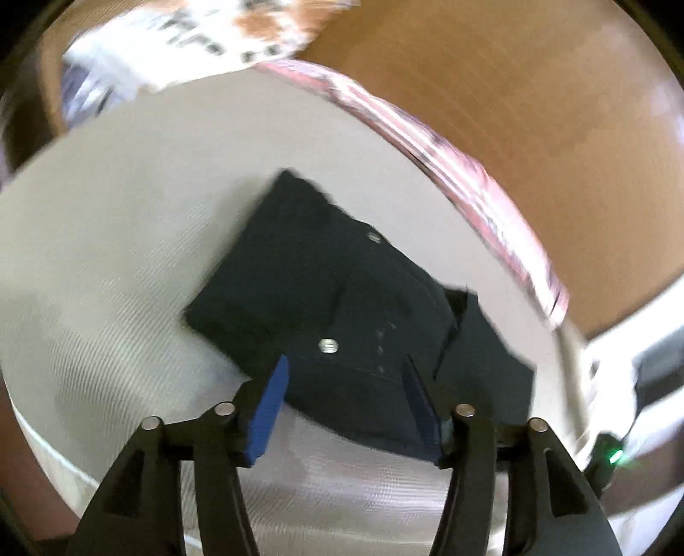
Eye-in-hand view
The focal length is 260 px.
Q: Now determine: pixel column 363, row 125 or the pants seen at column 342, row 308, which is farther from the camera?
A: pixel column 363, row 125
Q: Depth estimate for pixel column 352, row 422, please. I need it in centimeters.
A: 19.5 centimeters
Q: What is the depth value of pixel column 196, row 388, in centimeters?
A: 15.5 centimeters
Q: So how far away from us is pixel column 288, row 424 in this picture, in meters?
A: 0.179 meters
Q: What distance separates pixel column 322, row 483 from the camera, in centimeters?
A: 16.8 centimeters
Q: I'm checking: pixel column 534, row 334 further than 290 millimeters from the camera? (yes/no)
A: yes
